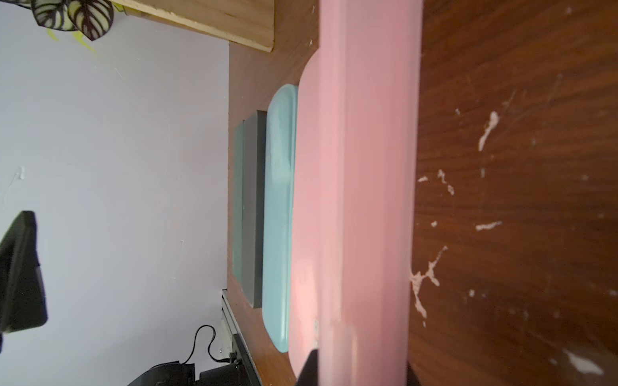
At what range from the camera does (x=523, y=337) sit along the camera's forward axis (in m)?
0.073

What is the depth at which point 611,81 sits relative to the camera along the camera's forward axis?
0.059 metres

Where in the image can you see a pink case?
(366, 179)

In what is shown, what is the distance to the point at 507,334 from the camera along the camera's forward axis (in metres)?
0.078

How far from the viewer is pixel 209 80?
679mm

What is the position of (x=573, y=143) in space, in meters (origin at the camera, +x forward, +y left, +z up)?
(0.065, -0.074, 0.013)

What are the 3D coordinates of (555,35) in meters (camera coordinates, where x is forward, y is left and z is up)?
(0.071, -0.072, 0.043)

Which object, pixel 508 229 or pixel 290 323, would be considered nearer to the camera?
pixel 508 229

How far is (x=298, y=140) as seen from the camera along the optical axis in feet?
0.675

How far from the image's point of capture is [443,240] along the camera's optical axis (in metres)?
0.103

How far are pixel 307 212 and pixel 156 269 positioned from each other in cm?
60.8

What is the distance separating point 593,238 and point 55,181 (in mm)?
770

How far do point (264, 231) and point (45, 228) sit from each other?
0.555 metres

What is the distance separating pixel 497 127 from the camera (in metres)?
0.085

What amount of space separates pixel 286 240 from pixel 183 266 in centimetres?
55.1

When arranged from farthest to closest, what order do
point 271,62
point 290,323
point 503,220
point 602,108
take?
point 271,62, point 290,323, point 503,220, point 602,108

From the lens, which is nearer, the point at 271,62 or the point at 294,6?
the point at 294,6

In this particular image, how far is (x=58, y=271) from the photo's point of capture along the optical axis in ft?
1.971
